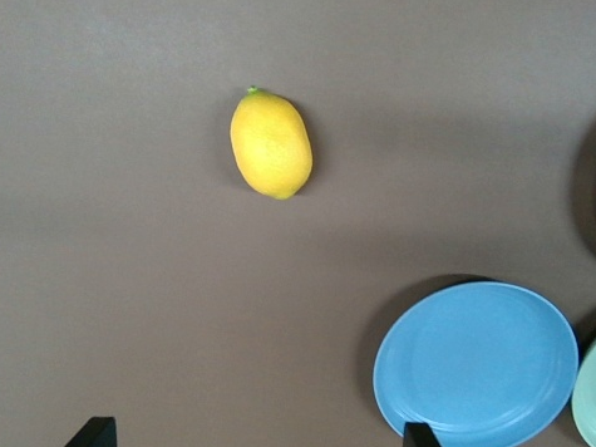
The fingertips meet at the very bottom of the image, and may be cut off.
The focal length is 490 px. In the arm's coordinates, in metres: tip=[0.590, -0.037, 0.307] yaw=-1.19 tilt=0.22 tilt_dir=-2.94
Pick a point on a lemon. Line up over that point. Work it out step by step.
Lemon: at (271, 148)
Where the gripper would land: (293, 228)
Offset right in the image: about -0.013 m
Offset up in the image: about 0.078 m
Image right, in the arm's axes = (cos(yaw), sin(yaw)) = (cos(-1.19), sin(-1.19)) = (0.372, -0.928)
Image up, in the arm's axes = (-sin(yaw), cos(yaw)) = (0.928, 0.372)
Move = offset right * image right + offset up * image up = -0.013 * (0.372, -0.928) + 0.078 * (0.928, 0.372) = (0.068, 0.041) m
New position = tip + move = (0.590, -0.037) + (0.068, 0.041) = (0.658, 0.004) m
Distance to move = sqrt(0.068^2 + 0.041^2) = 0.079 m
Lined up before the move (within 0.02 m)? 0.079 >= 0.02, so no
